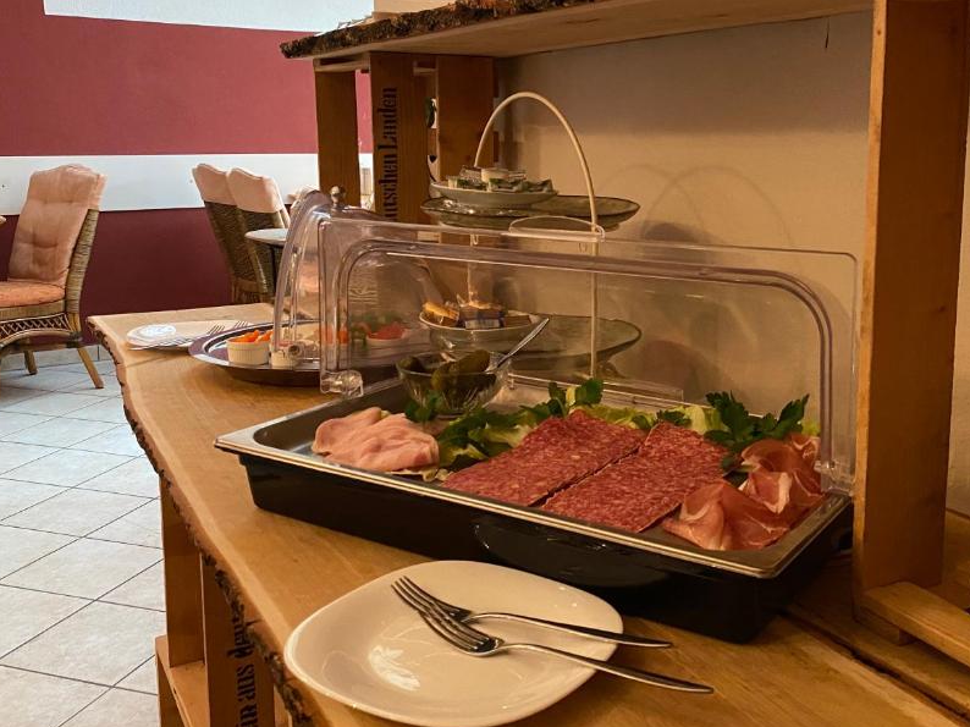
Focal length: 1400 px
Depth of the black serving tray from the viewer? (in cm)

93.6 centimeters.

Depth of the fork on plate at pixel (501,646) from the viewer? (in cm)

86.3 centimeters.

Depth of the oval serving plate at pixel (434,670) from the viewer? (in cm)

85.2 centimeters.

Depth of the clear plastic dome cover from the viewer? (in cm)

130.8 centimeters.

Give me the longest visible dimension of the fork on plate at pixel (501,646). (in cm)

It's 20.7 centimeters long.

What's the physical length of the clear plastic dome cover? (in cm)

Best guess, 53.2 centimeters.

